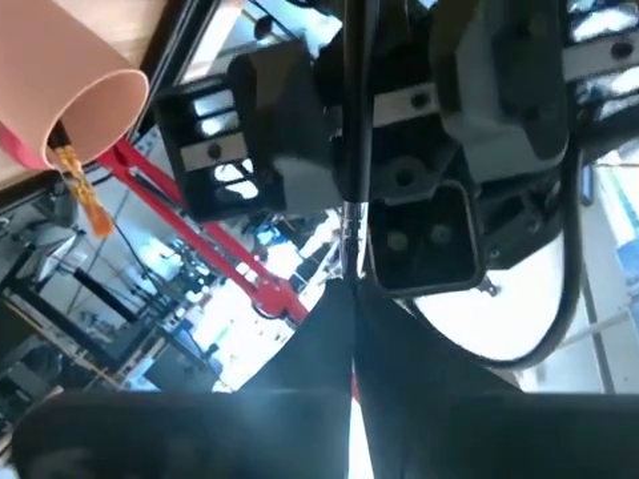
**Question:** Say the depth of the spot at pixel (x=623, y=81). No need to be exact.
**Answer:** The spot at pixel (x=623, y=81) lies at roughly 6 inches from the camera.

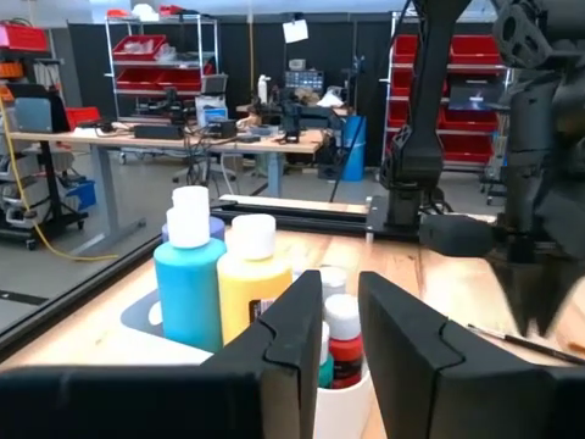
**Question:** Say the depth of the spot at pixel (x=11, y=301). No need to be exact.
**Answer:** The spot at pixel (x=11, y=301) lies at roughly 81 inches from the camera.

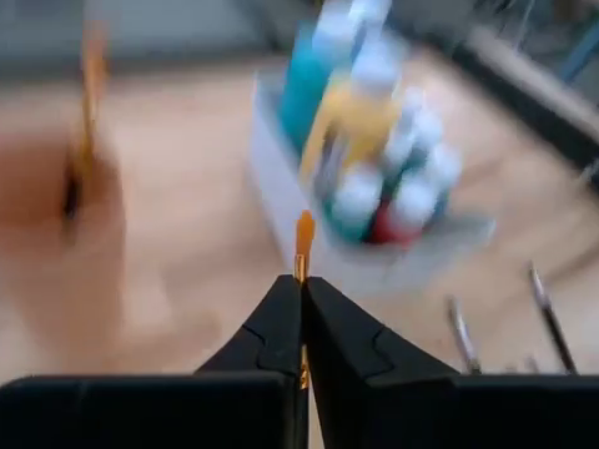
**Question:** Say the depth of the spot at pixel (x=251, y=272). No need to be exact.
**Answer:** The spot at pixel (x=251, y=272) lies at roughly 12 inches from the camera.

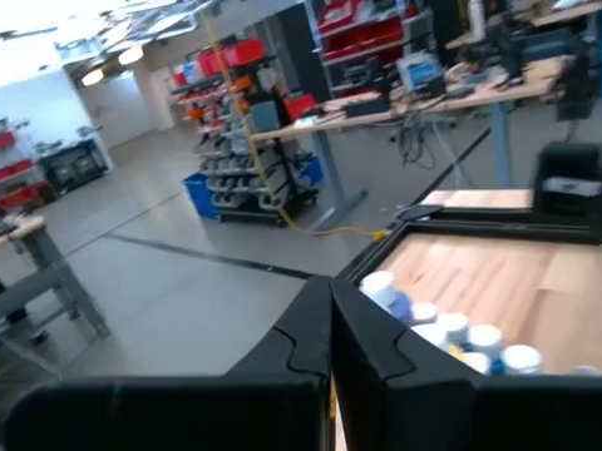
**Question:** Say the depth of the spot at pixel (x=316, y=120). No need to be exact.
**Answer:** The spot at pixel (x=316, y=120) lies at roughly 99 inches from the camera.

